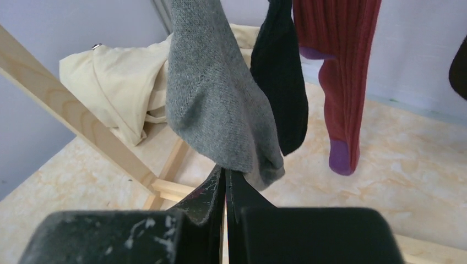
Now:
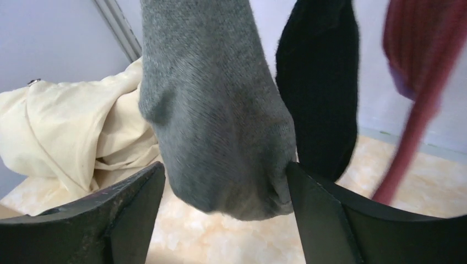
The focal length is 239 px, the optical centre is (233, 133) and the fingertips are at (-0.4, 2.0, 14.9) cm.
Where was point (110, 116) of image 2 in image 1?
[159, 76]
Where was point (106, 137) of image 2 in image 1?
[155, 93]
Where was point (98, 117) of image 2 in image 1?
[150, 76]
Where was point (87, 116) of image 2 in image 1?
[142, 75]
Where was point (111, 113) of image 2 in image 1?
[159, 73]
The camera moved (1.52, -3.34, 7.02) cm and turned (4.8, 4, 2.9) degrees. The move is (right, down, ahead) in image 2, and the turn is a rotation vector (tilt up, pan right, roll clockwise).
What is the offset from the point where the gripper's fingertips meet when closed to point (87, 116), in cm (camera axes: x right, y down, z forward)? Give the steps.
In image 1: (142, 75)
Lens distortion: small
Corrected for the turn = (142, 75) rotated by (-4.8, -4, -2.9) degrees = (122, 100)
Disparity in x = 122 - 87 = 35 px
Pixels from centre = 122 - 233 = -111 px
Depth = (focal length · move right - pixels from centre · move ahead) / disparity = (239 · 1.52 - (-111) · 7.02) / 35 = (363.28 - (-779.22)) / 35 = 1142.5 / 35 = 32.6 cm
Right of the camera ≈ -20.1 cm
Down from the camera ≈ -2.4 cm
From the fingertips = (right, down, depth) - fingertips = (-20.1, -2.4, 32.6) - (-0.4, 2.0, 14.9) = (-19.7, -4.4, 17.7) cm
Would closing now pinch that exact spot? no
